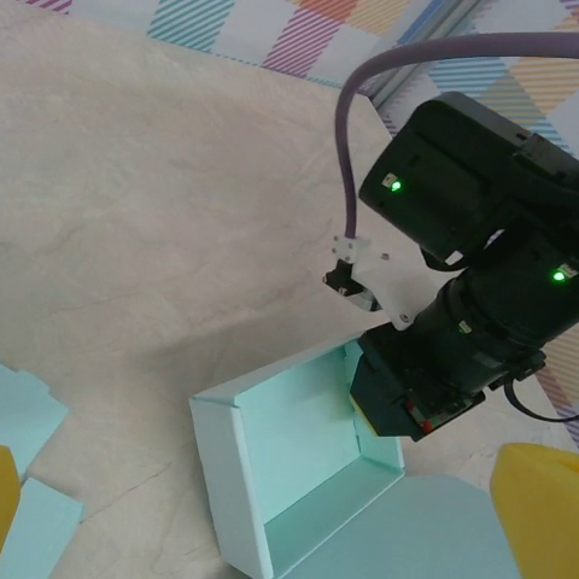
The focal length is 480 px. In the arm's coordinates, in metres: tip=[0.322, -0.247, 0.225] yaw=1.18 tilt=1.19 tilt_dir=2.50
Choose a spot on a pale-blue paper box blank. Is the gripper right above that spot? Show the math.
Pale-blue paper box blank: pixel (314, 499)
Where the gripper would land: below the image
Gap right in the image: about 0.171 m
Gap up in the image: about 0.057 m
Image right, in the arm's axes = (cos(yaw), sin(yaw)) = (cos(1.18), sin(1.18)) = (0.381, 0.925)
Image up, in the arm's axes = (-sin(yaw), cos(yaw)) = (-0.925, 0.381)
Move = gap right * image right + gap up * image up = 0.171 * (0.381, 0.925) + 0.057 * (-0.925, 0.381) = (0.012, 0.180) m
New position = tip + move = (0.322, -0.247) + (0.012, 0.180) = (0.334, -0.067) m
Length of the move = sqrt(0.012^2 + 0.180^2) = 0.180 m
Lined up (within 0.02 m)? 0.180 >= 0.02, so no
